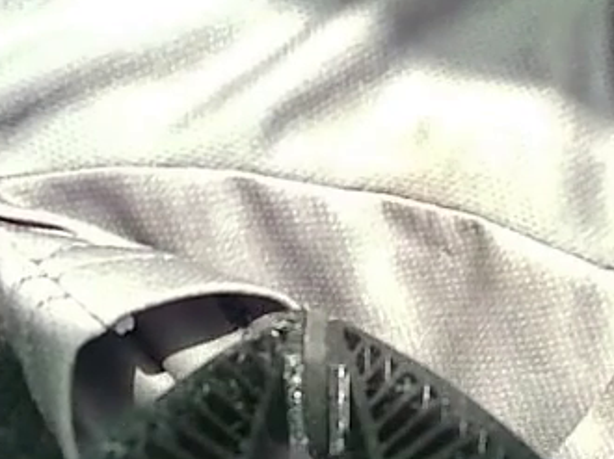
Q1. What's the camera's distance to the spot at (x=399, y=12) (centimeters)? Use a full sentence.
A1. The depth at the spot at (x=399, y=12) is 17.7 cm.

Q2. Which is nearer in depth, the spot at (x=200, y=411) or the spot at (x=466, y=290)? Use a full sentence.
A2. Comparing how far the spot at (x=200, y=411) and the spot at (x=466, y=290) are from the camera, the nearer is the spot at (x=200, y=411).

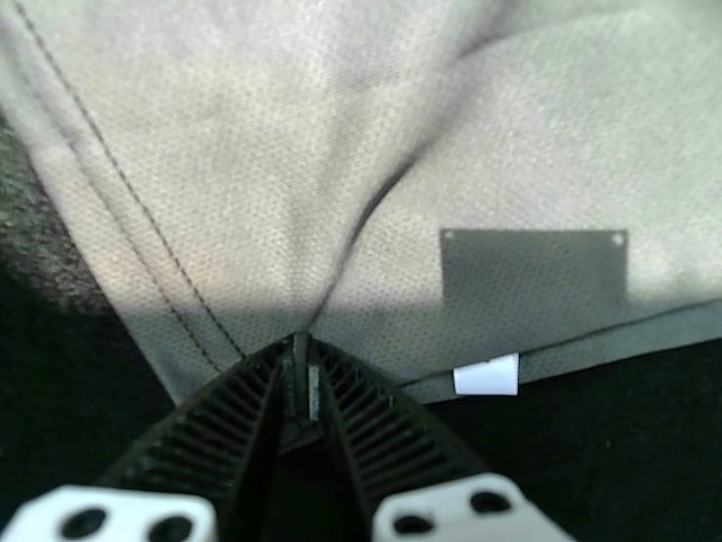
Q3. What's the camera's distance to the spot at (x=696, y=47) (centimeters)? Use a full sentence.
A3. The depth at the spot at (x=696, y=47) is 12.7 cm.

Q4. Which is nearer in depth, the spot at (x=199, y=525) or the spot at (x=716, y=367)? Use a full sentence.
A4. Comparing how far the spot at (x=199, y=525) and the spot at (x=716, y=367) are from the camera, the nearer is the spot at (x=199, y=525).

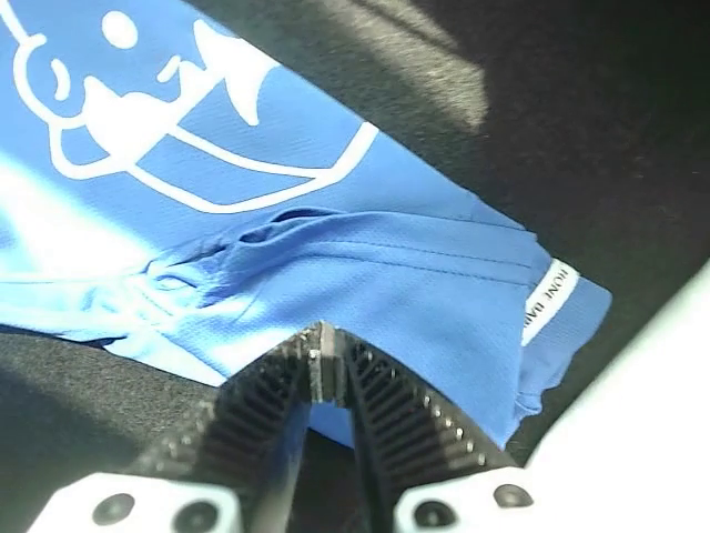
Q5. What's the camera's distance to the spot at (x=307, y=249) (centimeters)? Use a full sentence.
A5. The depth at the spot at (x=307, y=249) is 19.1 cm.

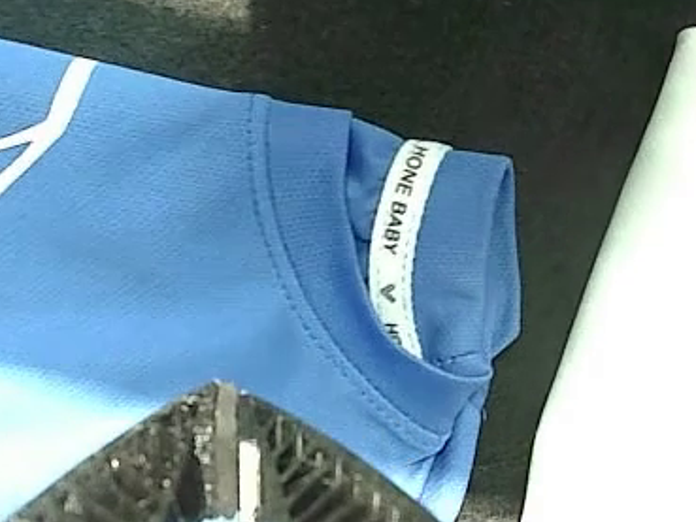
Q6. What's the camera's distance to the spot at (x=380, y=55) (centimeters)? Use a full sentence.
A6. The depth at the spot at (x=380, y=55) is 23.1 cm.

